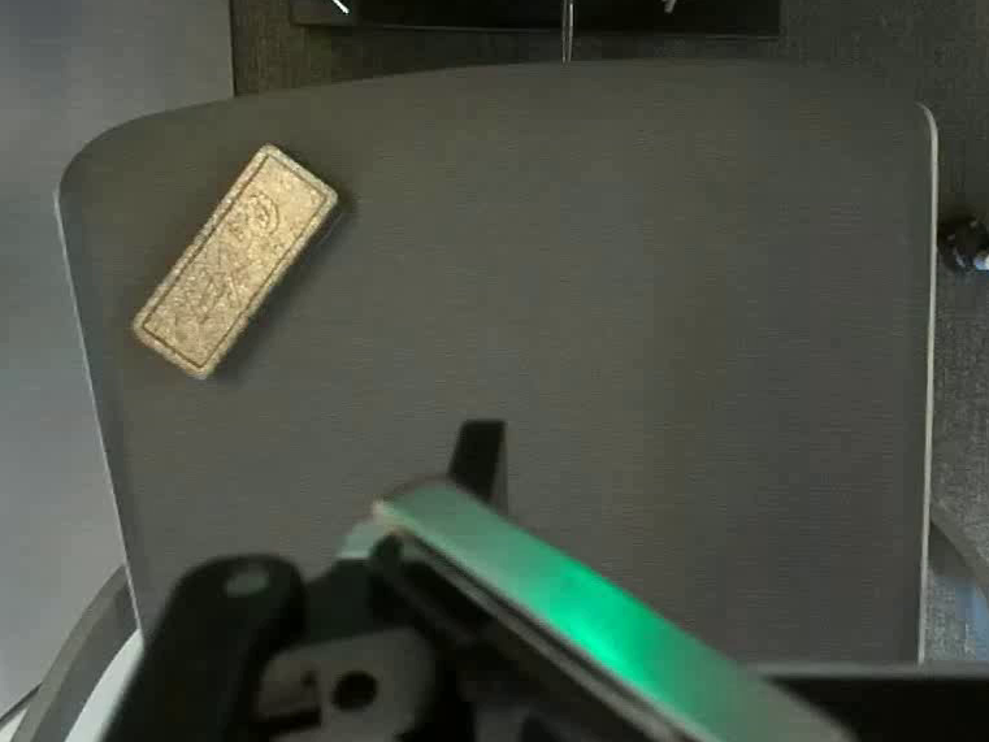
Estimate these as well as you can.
longest side of the eraser @ 237,261 (mm): 129
estimated width of the eraser @ 237,261 (mm): 49
the seat @ 646,343 distance from the eraser @ 237,261 (mm): 225
the seat @ 646,343 distance to camera (mm): 530
